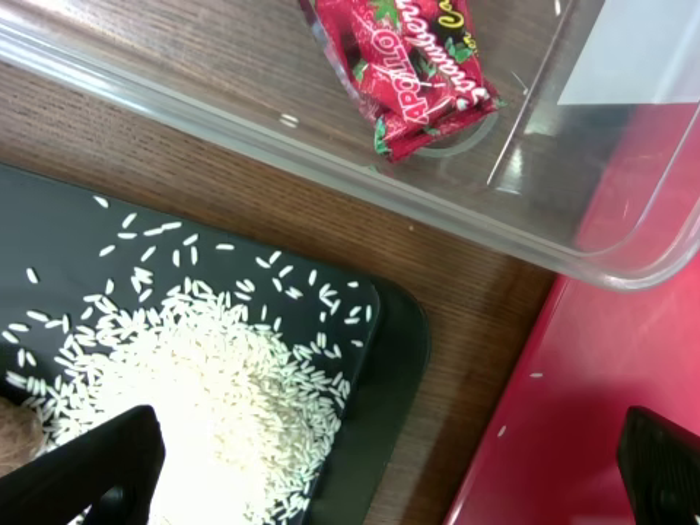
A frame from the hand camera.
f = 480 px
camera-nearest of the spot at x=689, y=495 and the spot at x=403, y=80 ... spot at x=689, y=495
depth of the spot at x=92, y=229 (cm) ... 18
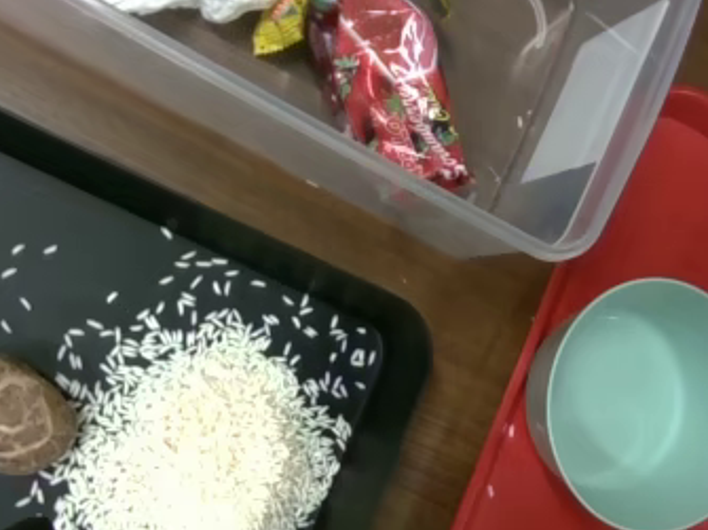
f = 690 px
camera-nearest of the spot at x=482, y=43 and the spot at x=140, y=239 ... spot at x=140, y=239
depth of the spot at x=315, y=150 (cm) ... 27
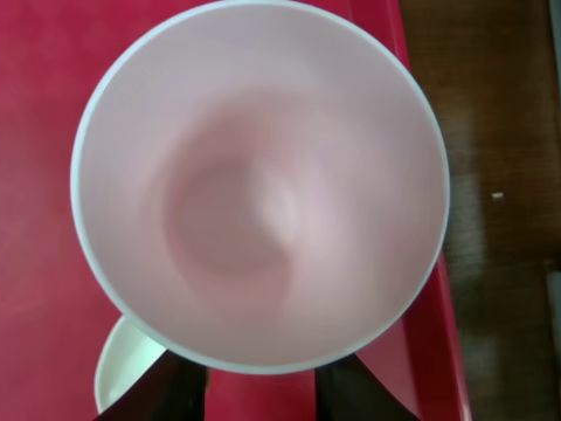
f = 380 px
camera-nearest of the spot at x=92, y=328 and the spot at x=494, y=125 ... spot at x=92, y=328
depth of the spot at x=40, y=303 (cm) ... 14
